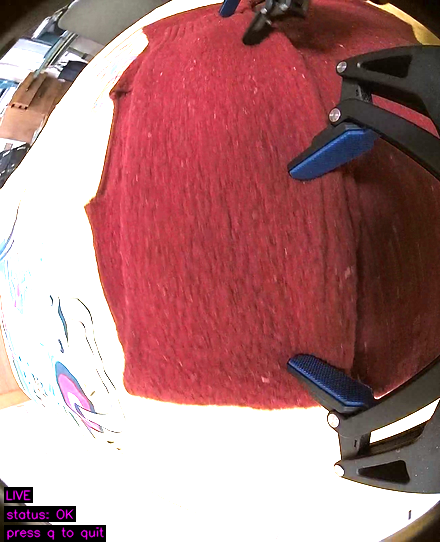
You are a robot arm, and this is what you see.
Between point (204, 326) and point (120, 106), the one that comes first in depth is point (204, 326).
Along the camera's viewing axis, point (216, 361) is 12.1 cm out.
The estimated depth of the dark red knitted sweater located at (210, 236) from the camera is 11.9 cm.
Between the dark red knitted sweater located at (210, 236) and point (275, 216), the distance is 3.9 cm.
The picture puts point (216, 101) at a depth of 11.4 cm.
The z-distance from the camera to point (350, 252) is 9.2 cm.
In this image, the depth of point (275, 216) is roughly 10.5 cm.
